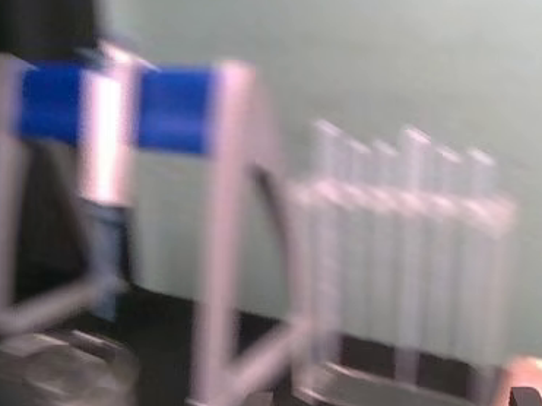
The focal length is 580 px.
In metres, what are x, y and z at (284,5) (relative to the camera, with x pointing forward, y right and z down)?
(0.858, 0.021, -0.290)

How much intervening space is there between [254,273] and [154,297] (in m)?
0.34

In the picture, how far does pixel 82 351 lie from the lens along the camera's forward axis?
1.218 ft

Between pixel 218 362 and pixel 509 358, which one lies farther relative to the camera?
pixel 509 358

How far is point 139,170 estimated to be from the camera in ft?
3.57

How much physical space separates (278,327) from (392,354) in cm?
13.1

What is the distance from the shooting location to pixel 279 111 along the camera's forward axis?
90.8 cm

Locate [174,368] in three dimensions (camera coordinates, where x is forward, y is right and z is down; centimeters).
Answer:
(55.7, -9.0, 15.8)

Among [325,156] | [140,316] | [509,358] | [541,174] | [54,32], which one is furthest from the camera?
[54,32]

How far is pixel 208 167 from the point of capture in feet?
3.32

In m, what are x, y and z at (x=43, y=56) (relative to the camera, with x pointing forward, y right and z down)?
(0.938, -0.345, -0.224)

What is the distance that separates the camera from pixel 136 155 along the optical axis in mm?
1079

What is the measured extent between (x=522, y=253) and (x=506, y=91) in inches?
8.86

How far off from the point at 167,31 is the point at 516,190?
2.006 feet

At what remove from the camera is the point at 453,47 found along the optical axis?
74.2cm

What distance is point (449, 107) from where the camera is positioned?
0.76m

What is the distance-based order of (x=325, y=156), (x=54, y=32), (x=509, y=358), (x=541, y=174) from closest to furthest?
(x=325, y=156) < (x=541, y=174) < (x=509, y=358) < (x=54, y=32)

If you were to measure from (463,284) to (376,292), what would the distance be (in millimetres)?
143

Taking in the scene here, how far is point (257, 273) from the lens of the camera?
3.347 feet

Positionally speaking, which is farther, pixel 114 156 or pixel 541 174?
pixel 541 174

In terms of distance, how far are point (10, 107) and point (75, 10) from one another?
0.40 metres

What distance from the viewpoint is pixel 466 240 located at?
0.80m

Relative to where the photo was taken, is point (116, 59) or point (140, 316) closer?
point (116, 59)
